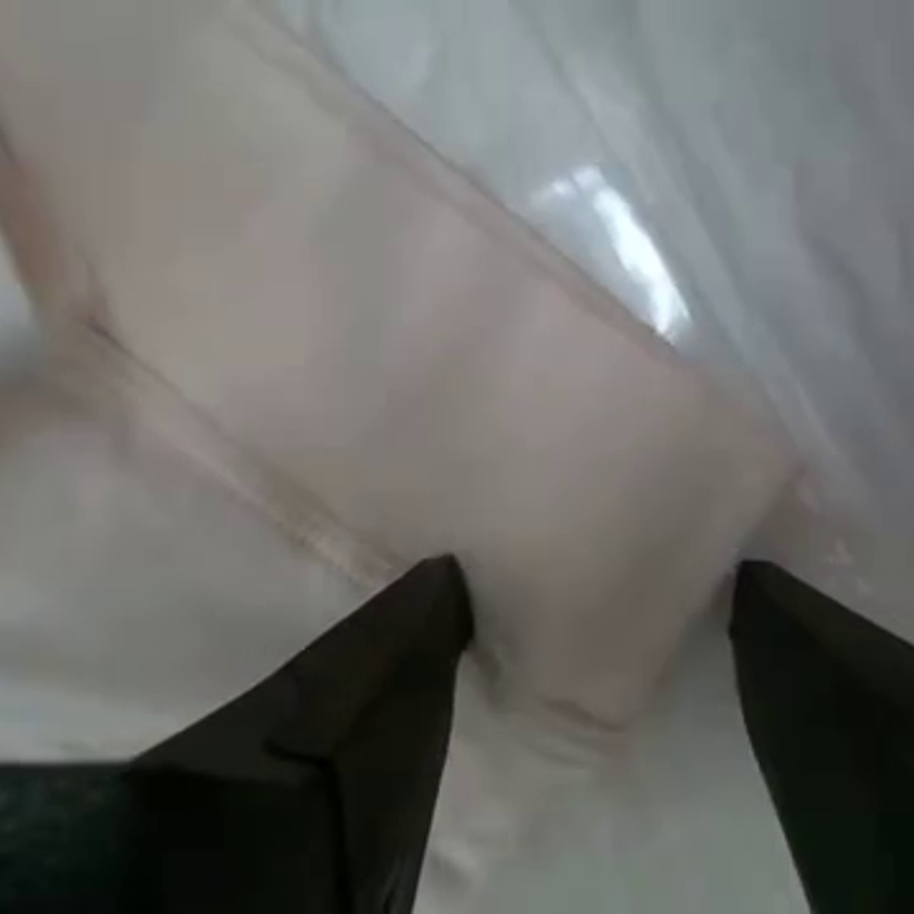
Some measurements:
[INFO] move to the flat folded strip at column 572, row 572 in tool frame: 0.3 centimetres to the left; 0.6 centimetres up; 0.3 centimetres back
